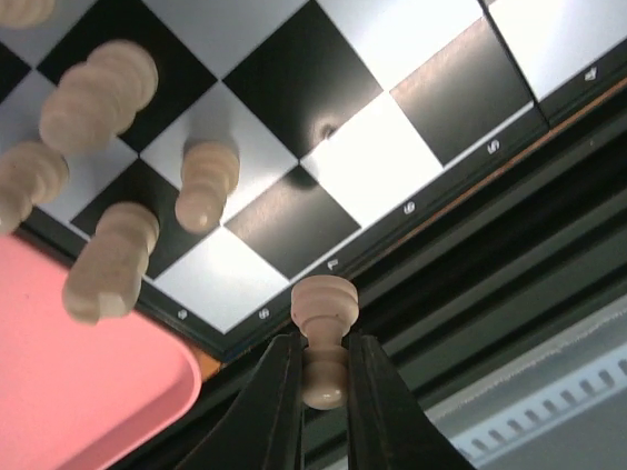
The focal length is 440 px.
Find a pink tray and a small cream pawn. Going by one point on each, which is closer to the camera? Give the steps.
Pink tray: at (68, 397), depth ≈ 18.3 cm
Small cream pawn: at (325, 300), depth ≈ 10.3 cm
Depths: 10.3 < 18.3
Answer: small cream pawn
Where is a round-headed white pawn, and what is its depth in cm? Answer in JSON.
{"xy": [211, 165], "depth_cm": 11.4}
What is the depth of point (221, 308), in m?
0.152
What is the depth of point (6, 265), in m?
0.147
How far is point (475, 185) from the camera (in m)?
0.140
